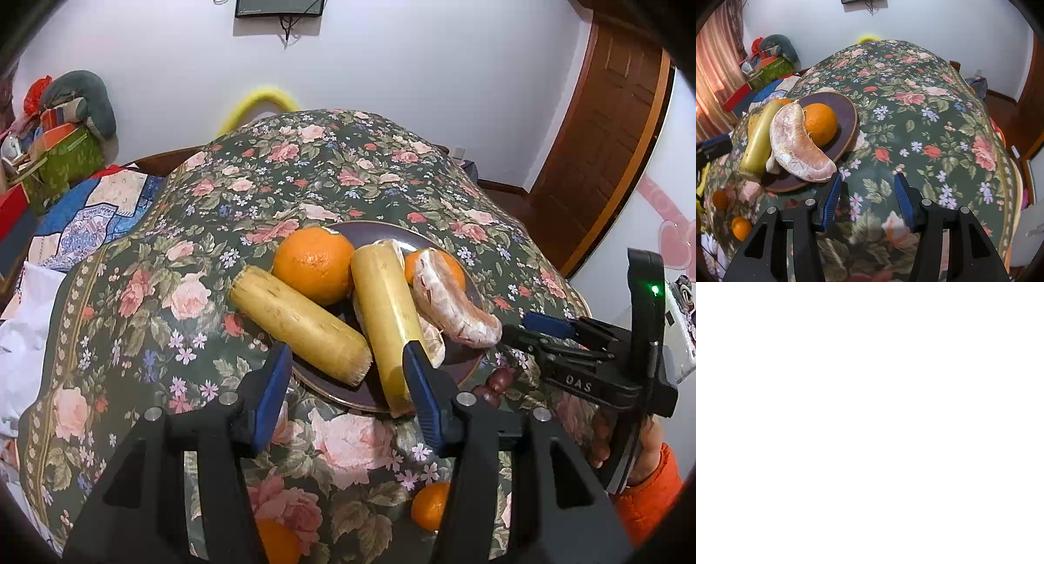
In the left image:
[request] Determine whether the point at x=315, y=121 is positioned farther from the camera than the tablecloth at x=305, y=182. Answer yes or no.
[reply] Yes
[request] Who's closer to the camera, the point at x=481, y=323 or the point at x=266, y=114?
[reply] The point at x=481, y=323
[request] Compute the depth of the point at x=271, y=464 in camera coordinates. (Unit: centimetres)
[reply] 13.0 cm
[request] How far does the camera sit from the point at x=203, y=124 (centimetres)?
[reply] 106.5 cm
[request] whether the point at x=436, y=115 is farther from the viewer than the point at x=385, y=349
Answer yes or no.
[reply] Yes
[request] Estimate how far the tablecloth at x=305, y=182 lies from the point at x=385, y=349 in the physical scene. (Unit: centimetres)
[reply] 34.4 cm
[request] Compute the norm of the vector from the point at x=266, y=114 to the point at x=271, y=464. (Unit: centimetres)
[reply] 143.2 cm
